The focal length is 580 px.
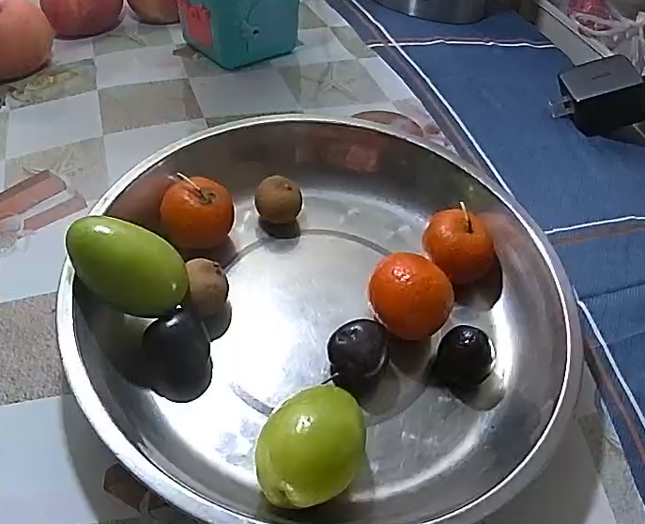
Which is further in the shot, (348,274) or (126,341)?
(348,274)

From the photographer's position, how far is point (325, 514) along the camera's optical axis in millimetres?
203

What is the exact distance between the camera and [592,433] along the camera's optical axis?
9.79 inches

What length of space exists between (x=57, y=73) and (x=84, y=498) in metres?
0.341

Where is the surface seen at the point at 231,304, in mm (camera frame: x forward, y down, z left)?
(273, 21, 44)

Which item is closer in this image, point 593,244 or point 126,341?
point 126,341

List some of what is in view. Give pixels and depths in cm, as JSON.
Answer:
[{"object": "charger", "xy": [603, 95], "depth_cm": 39.3}, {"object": "steel bowl", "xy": [509, 250], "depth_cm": 29.0}]

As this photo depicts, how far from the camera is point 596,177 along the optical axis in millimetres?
382

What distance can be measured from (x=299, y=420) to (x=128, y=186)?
0.150 meters

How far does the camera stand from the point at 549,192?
36.0 centimetres

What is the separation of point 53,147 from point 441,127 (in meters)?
0.260

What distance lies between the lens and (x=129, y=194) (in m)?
0.275

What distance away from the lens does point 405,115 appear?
39.2 centimetres

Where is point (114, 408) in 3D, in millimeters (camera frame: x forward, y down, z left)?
(204, 56, 79)

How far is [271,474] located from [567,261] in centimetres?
22.2

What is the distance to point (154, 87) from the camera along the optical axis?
0.393 meters

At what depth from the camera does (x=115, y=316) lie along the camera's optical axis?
249 millimetres

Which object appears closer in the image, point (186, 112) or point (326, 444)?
point (326, 444)
